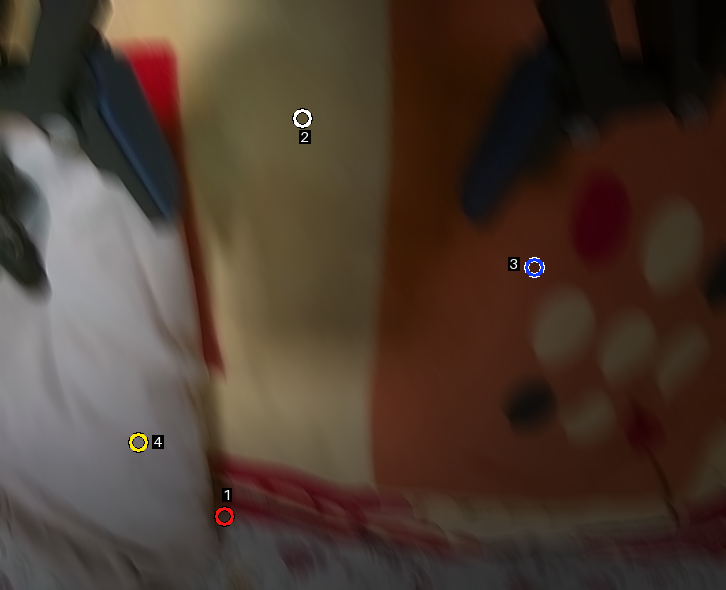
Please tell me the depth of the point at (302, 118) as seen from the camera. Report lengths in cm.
around 14.1 cm
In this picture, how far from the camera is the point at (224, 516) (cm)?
around 30.8 cm
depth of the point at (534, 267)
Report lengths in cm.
around 15.8 cm
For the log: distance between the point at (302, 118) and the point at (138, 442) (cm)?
around 15.2 cm
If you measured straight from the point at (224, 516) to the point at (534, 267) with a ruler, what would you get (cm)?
around 30.3 cm
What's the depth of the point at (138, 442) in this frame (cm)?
around 16.5 cm
